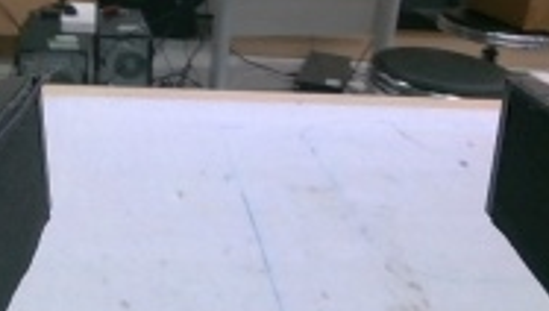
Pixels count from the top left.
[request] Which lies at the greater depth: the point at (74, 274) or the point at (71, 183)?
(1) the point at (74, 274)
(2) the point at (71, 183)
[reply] 2
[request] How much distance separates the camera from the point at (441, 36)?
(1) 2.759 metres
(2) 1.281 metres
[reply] 1
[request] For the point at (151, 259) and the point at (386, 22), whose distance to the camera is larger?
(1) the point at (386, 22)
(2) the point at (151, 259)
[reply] 1
